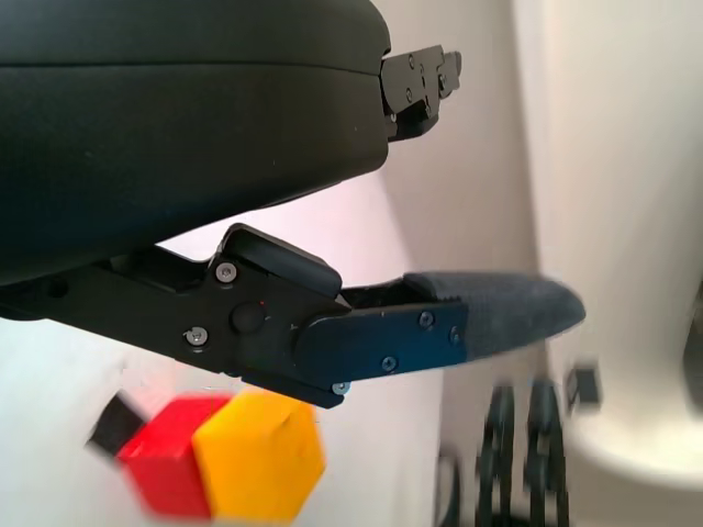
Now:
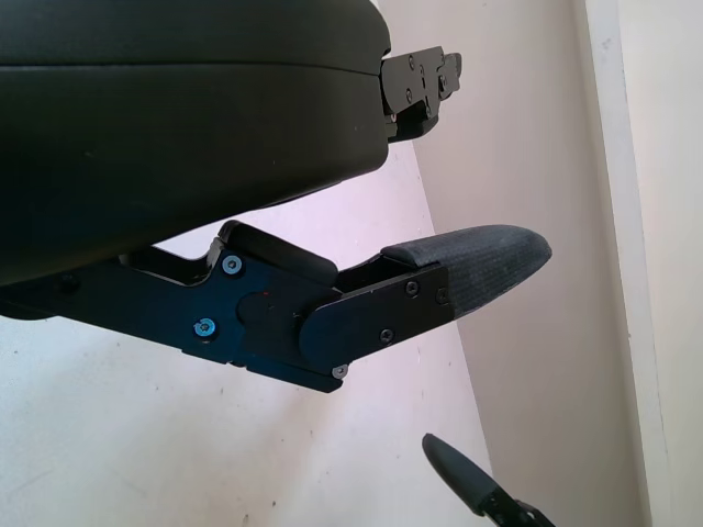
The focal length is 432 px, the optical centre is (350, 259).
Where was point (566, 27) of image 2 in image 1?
out of view
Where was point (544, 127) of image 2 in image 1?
out of view
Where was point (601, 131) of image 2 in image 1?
out of view
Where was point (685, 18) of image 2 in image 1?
out of view
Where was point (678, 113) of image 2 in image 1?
out of view
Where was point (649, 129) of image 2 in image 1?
out of view
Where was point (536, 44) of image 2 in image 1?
out of view
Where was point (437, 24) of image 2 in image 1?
out of view
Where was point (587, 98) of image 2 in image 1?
out of view
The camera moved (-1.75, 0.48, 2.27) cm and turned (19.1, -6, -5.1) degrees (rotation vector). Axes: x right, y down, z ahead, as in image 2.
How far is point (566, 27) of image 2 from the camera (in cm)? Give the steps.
Match in image 1: out of view, so can't triangulate
Depth by eye ≈ 52.1 cm
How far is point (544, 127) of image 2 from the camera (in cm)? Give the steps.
Match in image 1: out of view, so can't triangulate
Depth by eye ≈ 57.2 cm
